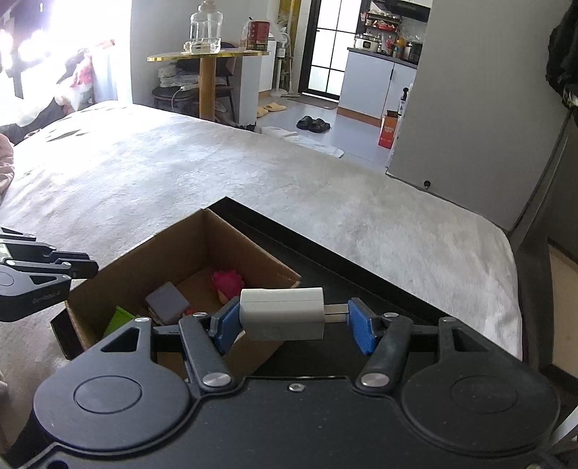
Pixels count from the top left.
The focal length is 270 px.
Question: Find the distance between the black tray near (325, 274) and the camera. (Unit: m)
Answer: The depth is 0.371 metres.

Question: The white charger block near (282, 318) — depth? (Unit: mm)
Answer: Looks like 119 millimetres.

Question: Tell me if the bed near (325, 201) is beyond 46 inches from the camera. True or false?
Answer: false

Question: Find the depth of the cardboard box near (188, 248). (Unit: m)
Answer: 0.302 metres or so.

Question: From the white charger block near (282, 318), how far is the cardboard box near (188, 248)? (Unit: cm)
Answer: It's about 22.2 centimetres.

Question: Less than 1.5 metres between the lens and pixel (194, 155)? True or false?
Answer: true

